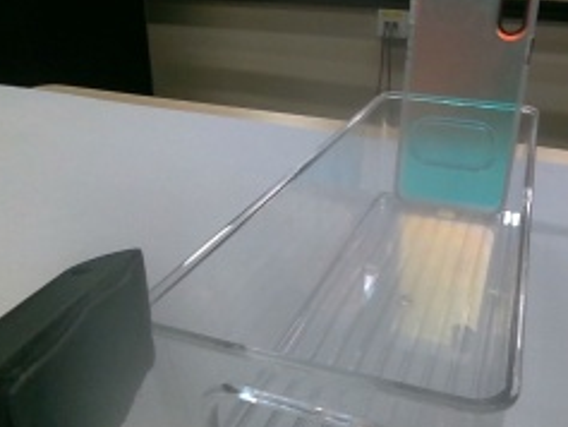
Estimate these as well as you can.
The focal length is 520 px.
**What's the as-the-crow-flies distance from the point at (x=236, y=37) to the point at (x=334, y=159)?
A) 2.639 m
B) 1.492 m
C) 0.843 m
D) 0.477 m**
B

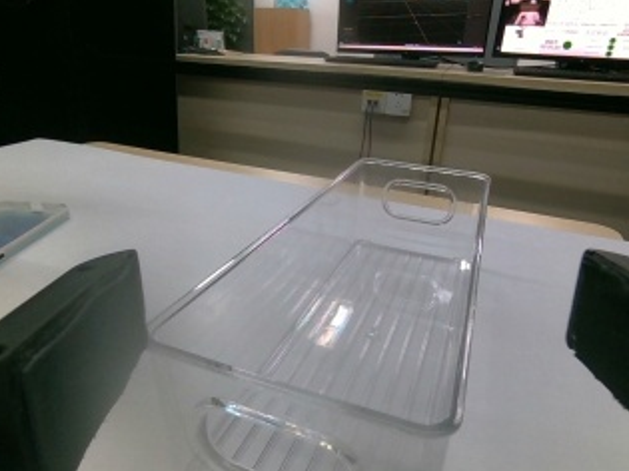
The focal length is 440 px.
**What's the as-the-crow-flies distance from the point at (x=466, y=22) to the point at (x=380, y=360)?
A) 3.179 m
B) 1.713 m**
B

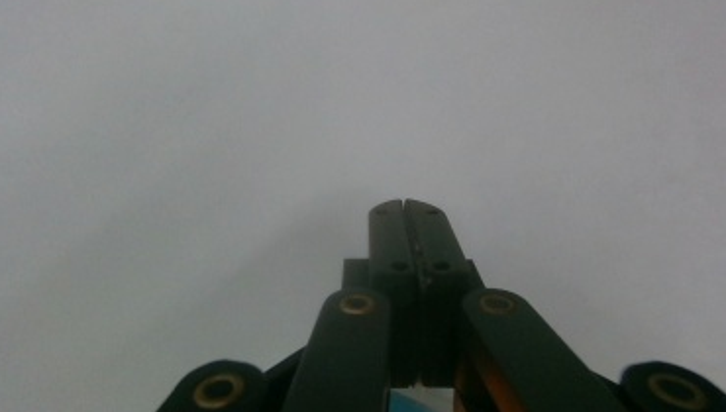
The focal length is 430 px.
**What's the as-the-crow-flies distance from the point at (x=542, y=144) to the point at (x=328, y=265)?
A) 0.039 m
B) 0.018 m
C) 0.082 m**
C

